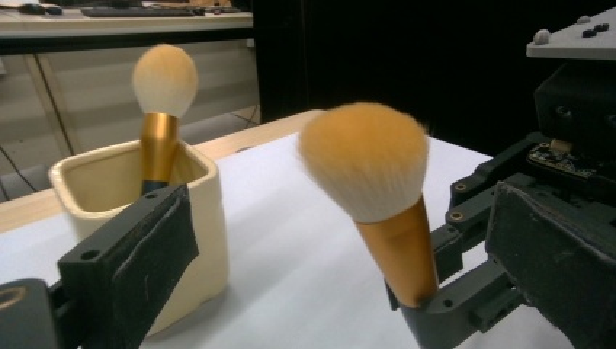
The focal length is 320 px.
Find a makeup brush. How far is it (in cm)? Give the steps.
Position in the image: (166, 80)
Endpoints: (161, 44), (172, 163)
Size in pixels = sqrt((172 - 161)^2 + (163 - 44)^2) = 120 px
True size: about 8.0 cm
Distance = focal length * true size / size in pixels = 320 * 8.0 / 120 = 21.3 cm
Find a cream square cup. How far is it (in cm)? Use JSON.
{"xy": [95, 178], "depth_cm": 21.3}
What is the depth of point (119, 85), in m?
1.29
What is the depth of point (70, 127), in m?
1.22
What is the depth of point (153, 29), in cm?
125.2
